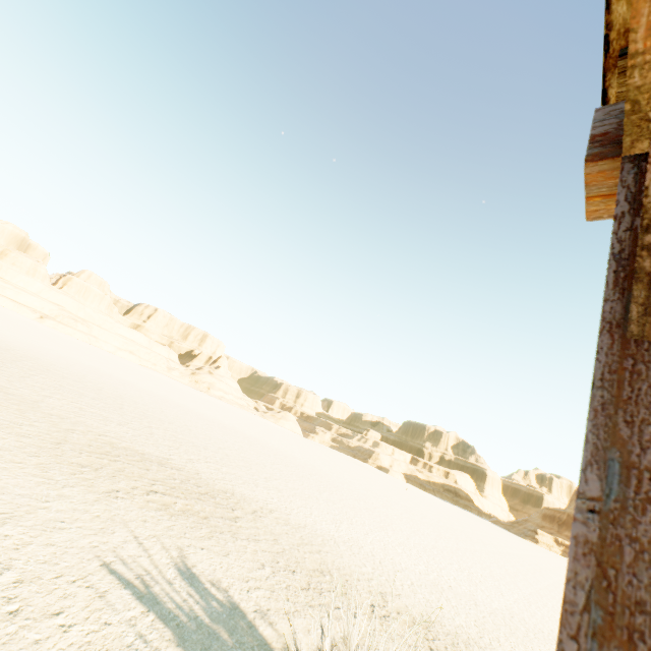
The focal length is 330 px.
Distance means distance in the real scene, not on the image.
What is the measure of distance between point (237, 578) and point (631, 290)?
6173 millimetres

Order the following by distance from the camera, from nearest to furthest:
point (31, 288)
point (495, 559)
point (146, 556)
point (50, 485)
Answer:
point (146, 556), point (50, 485), point (495, 559), point (31, 288)

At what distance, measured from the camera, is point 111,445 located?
8.71 metres

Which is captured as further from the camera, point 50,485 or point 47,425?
point 47,425

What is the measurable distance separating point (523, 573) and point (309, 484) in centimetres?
1434

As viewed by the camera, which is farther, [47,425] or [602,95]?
[47,425]

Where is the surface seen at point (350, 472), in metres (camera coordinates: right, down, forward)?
(3.07, 18.10, 40.09)

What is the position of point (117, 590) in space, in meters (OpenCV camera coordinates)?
(-2.31, 2.94, 3.61)

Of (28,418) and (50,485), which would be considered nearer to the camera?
(50,485)

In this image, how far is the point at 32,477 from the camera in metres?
5.21

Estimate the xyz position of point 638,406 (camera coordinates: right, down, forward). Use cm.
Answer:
(43, 11, 44)

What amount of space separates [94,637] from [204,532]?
3.24 m

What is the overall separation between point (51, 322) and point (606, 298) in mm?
89368

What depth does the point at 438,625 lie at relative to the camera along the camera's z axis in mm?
6516

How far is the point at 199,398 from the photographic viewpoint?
59500 millimetres

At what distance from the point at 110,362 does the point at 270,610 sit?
51174mm

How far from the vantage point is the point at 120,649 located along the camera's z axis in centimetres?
292

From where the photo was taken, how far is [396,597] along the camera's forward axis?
22.8 feet

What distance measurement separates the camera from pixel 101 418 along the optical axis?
11.1 m

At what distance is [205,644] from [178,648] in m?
0.32

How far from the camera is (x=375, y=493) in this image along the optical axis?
27.5 m

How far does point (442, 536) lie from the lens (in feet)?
64.5

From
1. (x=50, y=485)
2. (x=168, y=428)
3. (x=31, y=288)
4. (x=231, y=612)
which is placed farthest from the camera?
(x=31, y=288)
